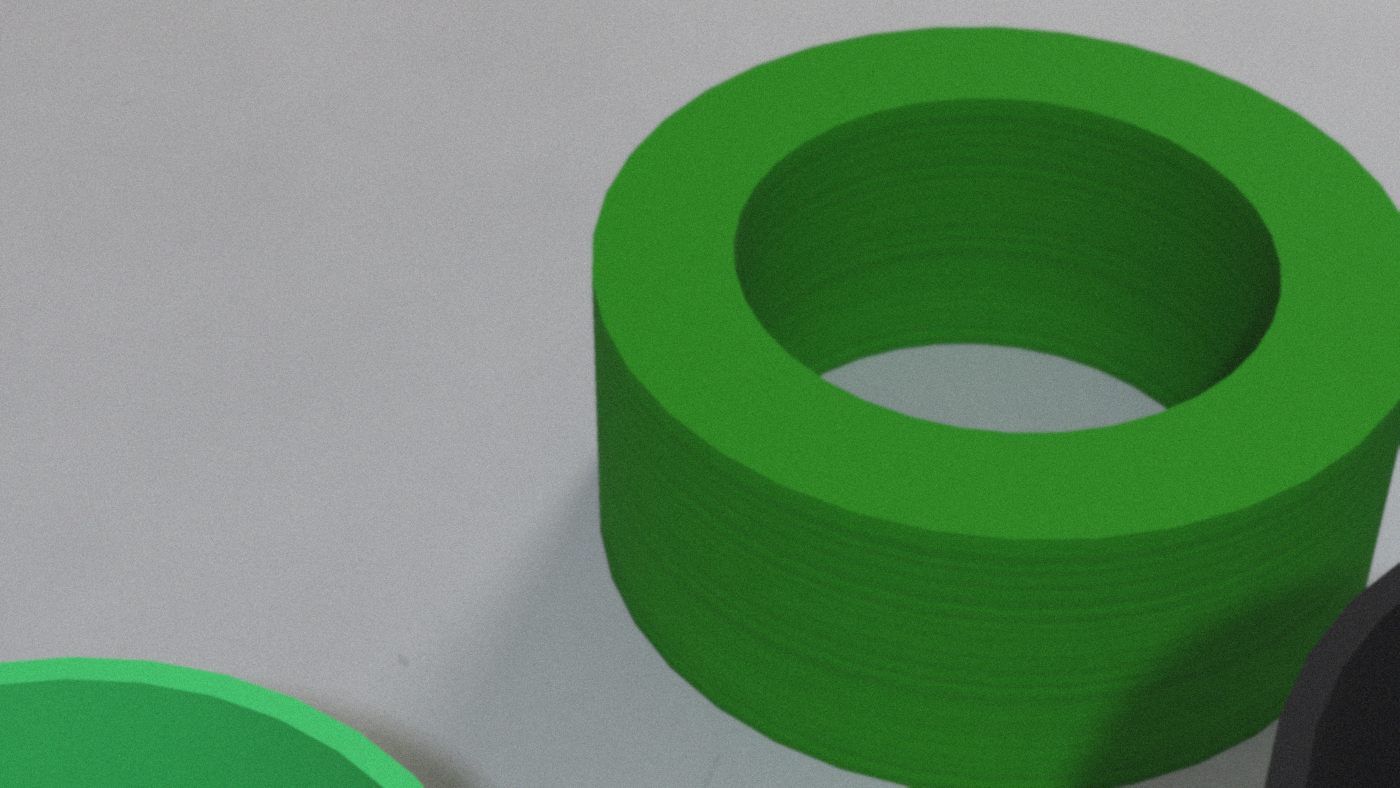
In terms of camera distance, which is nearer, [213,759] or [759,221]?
[213,759]

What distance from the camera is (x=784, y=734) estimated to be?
359mm

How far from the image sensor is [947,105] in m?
0.396

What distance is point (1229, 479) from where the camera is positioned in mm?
331

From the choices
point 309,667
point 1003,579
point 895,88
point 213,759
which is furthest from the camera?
point 895,88

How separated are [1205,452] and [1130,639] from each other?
0.026 meters

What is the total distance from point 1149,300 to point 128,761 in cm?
19.6

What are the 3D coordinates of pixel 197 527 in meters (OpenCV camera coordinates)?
(-0.075, 0.020, 0.394)

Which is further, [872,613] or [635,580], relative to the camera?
[635,580]

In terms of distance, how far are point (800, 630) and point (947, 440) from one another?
0.032 metres

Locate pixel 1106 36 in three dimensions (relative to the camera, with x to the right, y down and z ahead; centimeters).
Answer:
(7.7, -6.7, 49.6)

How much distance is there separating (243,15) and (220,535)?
0.472ft

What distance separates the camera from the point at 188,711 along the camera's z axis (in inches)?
10.23

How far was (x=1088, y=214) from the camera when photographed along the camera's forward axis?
0.404 m

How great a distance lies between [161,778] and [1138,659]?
132 millimetres

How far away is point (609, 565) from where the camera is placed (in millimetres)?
386

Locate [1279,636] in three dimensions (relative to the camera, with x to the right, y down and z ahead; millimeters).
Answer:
(77, 32, 350)

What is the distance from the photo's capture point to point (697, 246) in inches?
14.47

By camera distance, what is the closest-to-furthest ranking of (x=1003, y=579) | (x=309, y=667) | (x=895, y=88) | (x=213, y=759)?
(x=213, y=759), (x=1003, y=579), (x=309, y=667), (x=895, y=88)

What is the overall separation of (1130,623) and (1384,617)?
11.2 cm

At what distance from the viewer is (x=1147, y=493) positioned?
1.080 feet

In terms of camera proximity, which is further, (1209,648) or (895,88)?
(895,88)

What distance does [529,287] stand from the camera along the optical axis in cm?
43.8
